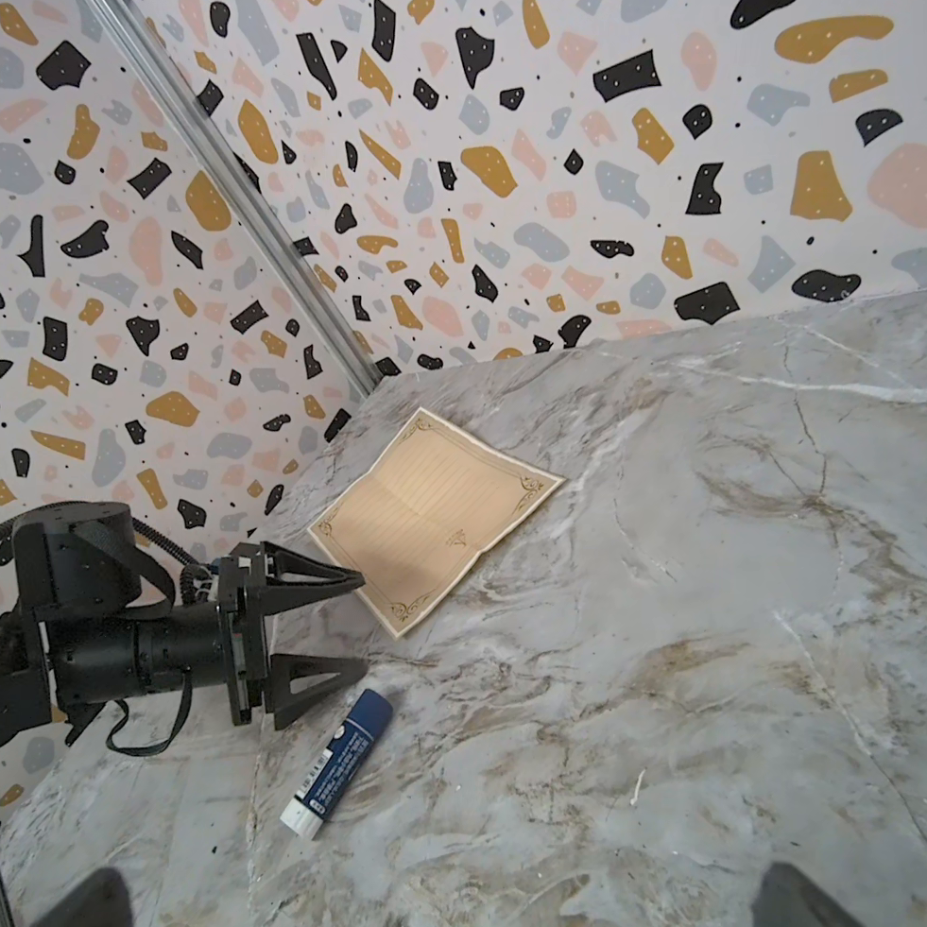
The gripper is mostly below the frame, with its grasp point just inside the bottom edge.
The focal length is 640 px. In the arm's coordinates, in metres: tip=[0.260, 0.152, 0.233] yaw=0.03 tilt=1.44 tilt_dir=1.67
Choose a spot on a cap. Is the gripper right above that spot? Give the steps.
Cap: pixel (298, 815)
Spot straight below the gripper: below the picture
Offset right in the picture: about -0.218 m
Offset up in the picture: about 0.193 m
Picture right, in the arm's axes = (cos(yaw), sin(yaw)) = (cos(0.03), sin(0.03)) = (1.000, 0.030)
Picture up, in the arm's axes = (-sin(yaw), cos(yaw)) = (-0.030, 1.000)
Move = offset right * picture right + offset up * picture up = -0.218 * (1.000, 0.030) + 0.193 * (-0.030, 1.000) = (-0.224, 0.186) m
New position = tip + move = (0.260, 0.152) + (-0.224, 0.186) = (0.036, 0.338) m
Length of the move = sqrt((-0.224)^2 + 0.186^2) = 0.291 m
Lined up (within 0.02 m)? 0.291 >= 0.02, so no
